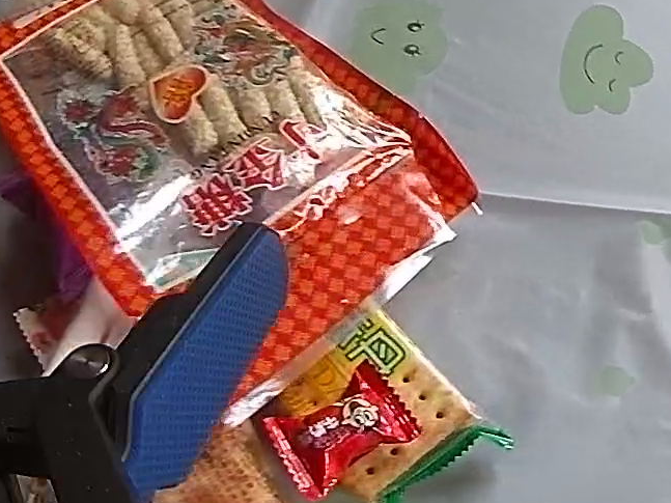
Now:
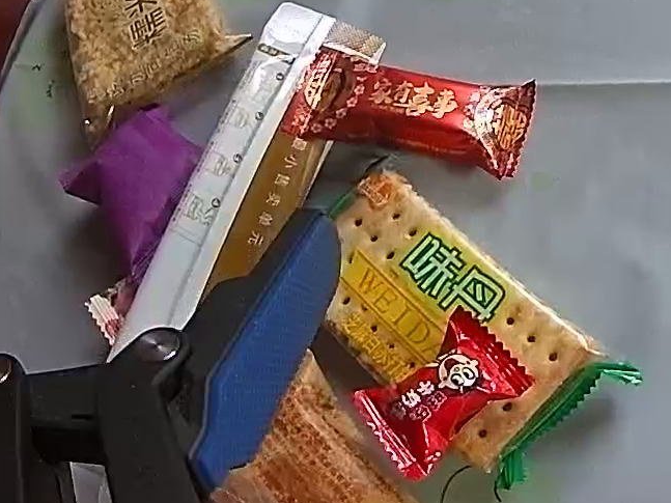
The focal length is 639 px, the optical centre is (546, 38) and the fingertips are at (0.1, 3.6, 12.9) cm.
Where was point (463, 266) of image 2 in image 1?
[370, 326]
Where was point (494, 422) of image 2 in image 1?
[382, 463]
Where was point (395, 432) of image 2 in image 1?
[298, 457]
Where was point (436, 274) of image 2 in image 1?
[346, 329]
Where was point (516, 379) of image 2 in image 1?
[408, 427]
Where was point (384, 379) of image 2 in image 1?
[290, 411]
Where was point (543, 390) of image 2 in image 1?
[428, 441]
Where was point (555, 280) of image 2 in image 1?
[447, 353]
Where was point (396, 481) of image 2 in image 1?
out of view
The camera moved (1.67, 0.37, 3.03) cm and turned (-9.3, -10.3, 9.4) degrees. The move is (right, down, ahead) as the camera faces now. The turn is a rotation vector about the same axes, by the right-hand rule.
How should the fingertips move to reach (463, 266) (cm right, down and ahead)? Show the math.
Same point in image 1: (370, 326)
Lens distortion: too large to triangulate
Depth by eye: about 17.3 cm
Right of the camera: about -2.4 cm
Down from the camera: about 6.5 cm
Offset = (right, down, depth) - fingertips = (-2.4, 6.5, 17.3) - (0.1, 3.6, 12.9) = (-2.5, 2.9, 4.4) cm
Between the fingers? no
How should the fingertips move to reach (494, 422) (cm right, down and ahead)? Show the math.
Same point in image 1: (382, 463)
Lens distortion: too large to triangulate
Depth by eye: about 14.6 cm
Right of the camera: about -1.4 cm
Down from the camera: about 10.1 cm
Offset = (right, down, depth) - fingertips = (-1.4, 10.1, 14.6) - (0.1, 3.6, 12.9) = (-1.5, 6.5, 1.7) cm
Between the fingers? no
